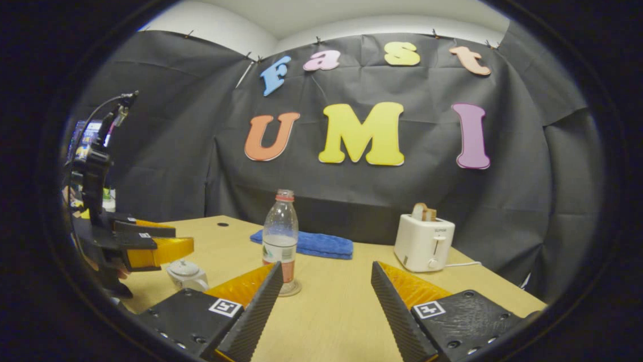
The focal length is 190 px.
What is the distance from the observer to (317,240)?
60.2cm

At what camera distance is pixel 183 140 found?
37.39 inches

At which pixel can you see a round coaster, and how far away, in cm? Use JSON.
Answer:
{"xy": [291, 288], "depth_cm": 30.4}

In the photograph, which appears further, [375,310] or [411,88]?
[411,88]

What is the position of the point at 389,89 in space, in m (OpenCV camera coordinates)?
(0.313, -0.488, 0.718)

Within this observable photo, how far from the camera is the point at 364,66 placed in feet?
2.657

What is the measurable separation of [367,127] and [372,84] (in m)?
0.289

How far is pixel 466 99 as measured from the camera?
0.525 metres

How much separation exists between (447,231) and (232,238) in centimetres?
67.4

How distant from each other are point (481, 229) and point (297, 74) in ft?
4.513

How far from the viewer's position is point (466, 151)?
1.644 ft

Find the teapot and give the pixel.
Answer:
[187,274]

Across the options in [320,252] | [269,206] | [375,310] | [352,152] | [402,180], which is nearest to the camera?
[375,310]

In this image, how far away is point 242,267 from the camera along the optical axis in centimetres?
36.9

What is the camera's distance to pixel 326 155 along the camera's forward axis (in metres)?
0.793

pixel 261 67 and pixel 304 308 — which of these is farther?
pixel 261 67

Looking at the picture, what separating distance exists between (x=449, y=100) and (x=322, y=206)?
0.762 meters

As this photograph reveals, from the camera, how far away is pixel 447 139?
553mm

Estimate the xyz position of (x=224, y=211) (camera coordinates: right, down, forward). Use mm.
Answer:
(-622, 217, 1039)

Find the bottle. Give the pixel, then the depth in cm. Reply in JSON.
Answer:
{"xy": [279, 240], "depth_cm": 28.3}
